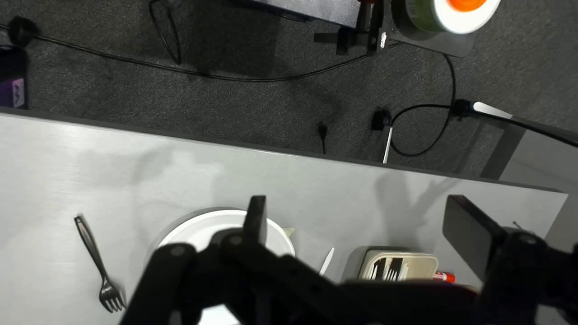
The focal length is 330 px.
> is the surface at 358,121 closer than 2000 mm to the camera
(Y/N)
Y
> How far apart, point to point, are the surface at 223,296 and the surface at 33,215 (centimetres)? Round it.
45 cm
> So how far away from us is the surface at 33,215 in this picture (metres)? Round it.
0.44 m
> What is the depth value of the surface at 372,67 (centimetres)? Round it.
133 cm
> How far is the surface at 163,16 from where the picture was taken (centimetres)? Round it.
108 cm
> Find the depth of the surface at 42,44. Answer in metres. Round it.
1.02 m
